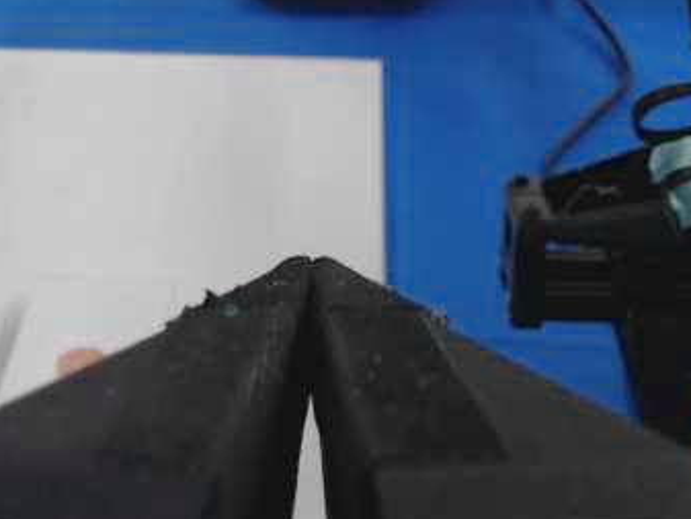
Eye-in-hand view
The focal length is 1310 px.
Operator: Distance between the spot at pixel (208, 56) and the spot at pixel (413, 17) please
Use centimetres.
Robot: 12 centimetres
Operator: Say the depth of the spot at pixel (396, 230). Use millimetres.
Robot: 556 millimetres
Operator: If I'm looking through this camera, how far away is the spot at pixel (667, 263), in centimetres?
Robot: 33 centimetres
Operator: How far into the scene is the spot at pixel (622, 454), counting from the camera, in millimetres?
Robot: 63 millimetres
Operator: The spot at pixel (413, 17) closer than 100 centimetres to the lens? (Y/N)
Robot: Y
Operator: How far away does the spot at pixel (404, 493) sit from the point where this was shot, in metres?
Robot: 0.06 metres
